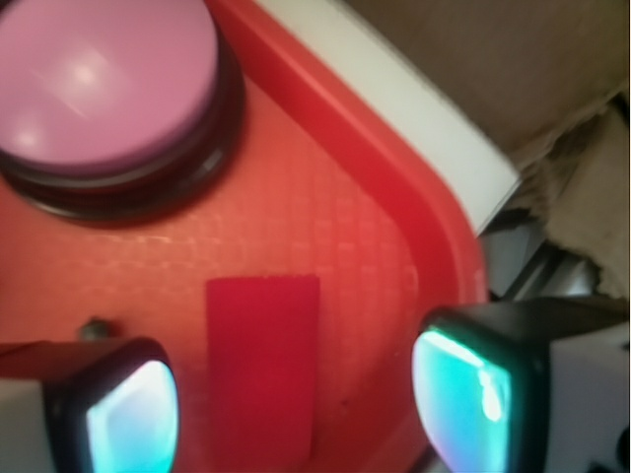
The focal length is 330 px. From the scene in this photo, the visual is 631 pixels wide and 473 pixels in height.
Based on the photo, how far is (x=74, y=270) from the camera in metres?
0.100

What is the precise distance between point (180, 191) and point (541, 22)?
5.42 inches

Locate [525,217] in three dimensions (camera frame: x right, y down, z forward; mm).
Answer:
(98, -10, 137)

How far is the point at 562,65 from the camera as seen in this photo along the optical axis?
10.9cm

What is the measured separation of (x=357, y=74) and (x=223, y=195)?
7.5 centimetres

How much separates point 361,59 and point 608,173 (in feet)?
0.370

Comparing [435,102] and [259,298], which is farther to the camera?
[435,102]

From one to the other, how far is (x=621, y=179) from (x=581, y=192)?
0.80 inches

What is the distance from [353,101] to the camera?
105 mm

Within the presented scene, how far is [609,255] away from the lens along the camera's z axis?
0.109 meters

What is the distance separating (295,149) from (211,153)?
32 millimetres

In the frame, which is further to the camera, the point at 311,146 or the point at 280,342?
the point at 311,146

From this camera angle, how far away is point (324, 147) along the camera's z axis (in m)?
0.120

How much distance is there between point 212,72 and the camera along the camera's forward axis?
0.087m

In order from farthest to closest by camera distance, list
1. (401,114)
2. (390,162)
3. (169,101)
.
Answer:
(401,114)
(390,162)
(169,101)

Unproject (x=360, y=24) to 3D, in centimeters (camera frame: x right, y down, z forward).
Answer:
(2.8, -9.9, 14.3)

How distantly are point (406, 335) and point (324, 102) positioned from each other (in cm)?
8.5

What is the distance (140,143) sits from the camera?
0.080 metres

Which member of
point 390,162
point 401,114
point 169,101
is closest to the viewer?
point 169,101

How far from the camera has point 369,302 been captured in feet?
0.376

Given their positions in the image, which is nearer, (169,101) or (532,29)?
(169,101)

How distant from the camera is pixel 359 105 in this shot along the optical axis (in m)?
0.105

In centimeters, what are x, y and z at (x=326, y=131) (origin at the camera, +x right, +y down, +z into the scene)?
(1.0, -3.9, 11.4)
